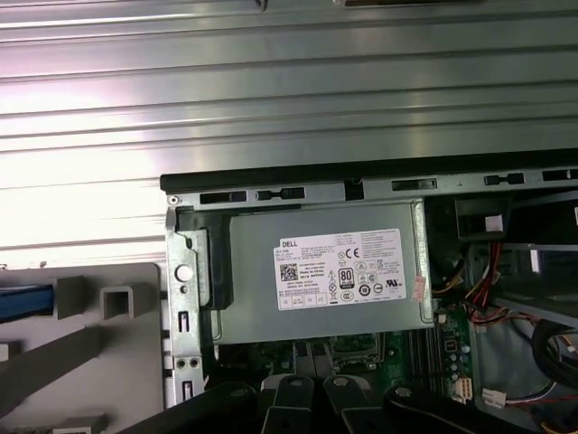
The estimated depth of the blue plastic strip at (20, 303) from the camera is 28.4 cm.
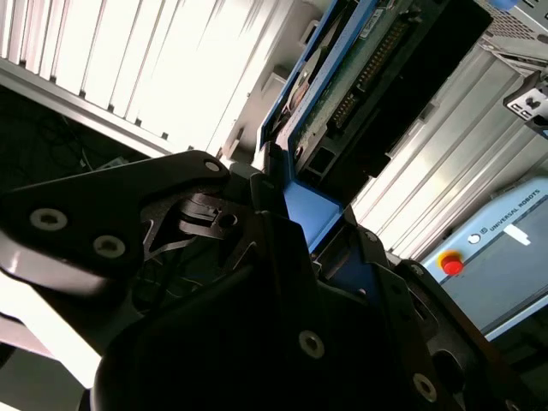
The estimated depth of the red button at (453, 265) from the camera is 50.2 cm.
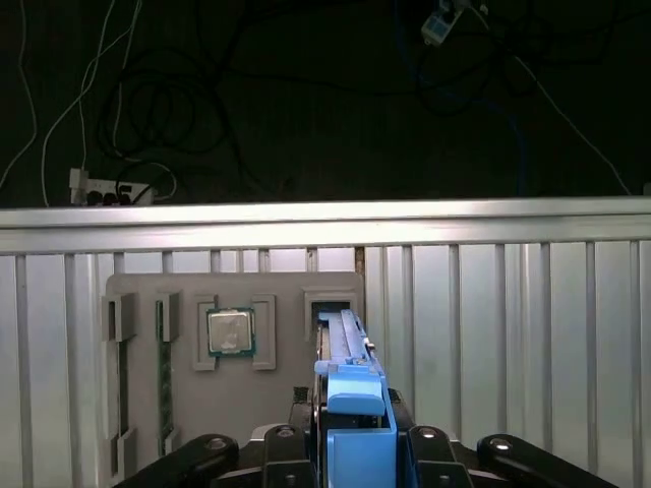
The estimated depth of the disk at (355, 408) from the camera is 12.1 cm.
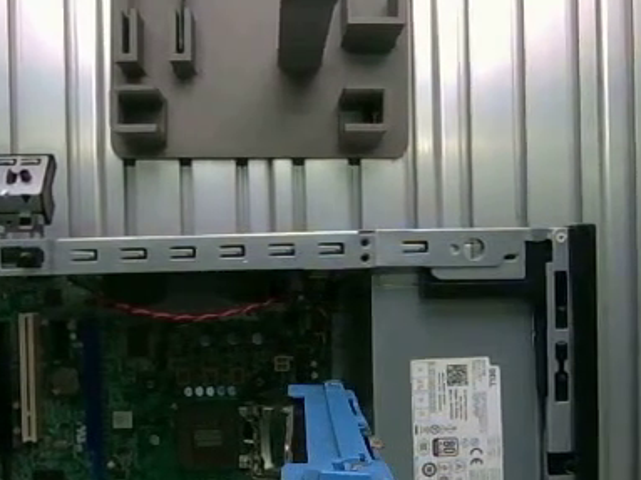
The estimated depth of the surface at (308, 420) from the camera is 19.8 cm.
